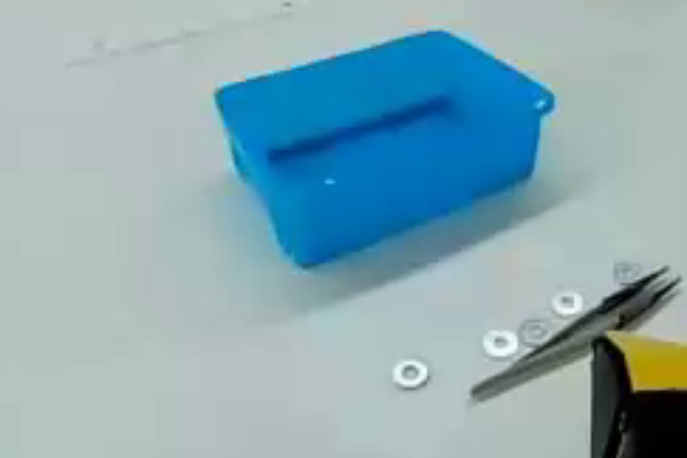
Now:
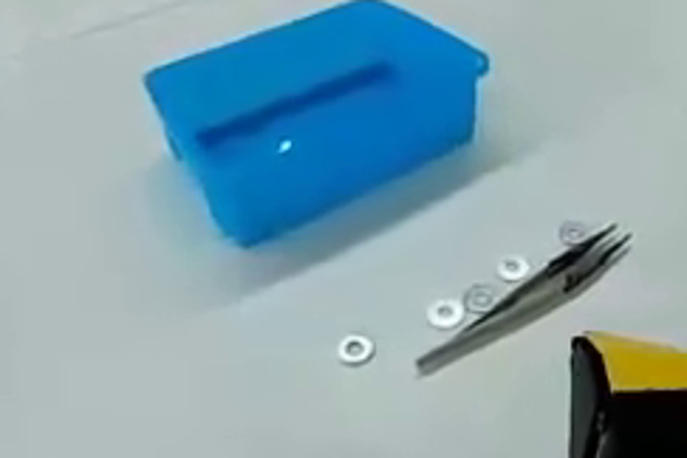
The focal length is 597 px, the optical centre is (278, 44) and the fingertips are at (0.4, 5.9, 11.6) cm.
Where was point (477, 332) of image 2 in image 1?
[531, 363]
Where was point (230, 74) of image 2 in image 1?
[299, 96]
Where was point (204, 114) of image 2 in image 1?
[274, 134]
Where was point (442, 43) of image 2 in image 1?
[508, 79]
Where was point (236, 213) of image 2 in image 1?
[299, 234]
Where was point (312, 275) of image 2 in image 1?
[371, 299]
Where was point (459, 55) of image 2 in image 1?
[524, 91]
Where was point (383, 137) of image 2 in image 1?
[447, 167]
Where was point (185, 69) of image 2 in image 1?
[256, 88]
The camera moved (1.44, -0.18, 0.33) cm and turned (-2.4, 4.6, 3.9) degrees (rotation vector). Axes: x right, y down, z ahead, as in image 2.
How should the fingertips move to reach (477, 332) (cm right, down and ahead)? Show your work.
Match in image 1: (531, 363)
Lens distortion: too large to triangulate
Depth ≈ 22.5 cm
Right of the camera ≈ 8.6 cm
Down from the camera ≈ 12.3 cm
Offset = (right, down, depth) − fingertips = (8.6, 12.3, 22.5) − (0.4, 5.9, 11.6) = (8.2, 6.4, 10.9) cm
If I closed now, would that point be between the fingertips? no
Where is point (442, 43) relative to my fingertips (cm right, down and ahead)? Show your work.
Match in image 1: (508, 79)
Lens distortion: too large to triangulate
Depth ≈ 34.7 cm
Right of the camera ≈ 9.8 cm
Down from the camera ≈ 0.0 cm
Offset = (right, down, depth) − fingertips = (9.8, 0.0, 34.7) − (0.4, 5.9, 11.6) = (9.4, -5.9, 23.1) cm
If I closed now, would that point be between the fingertips? no
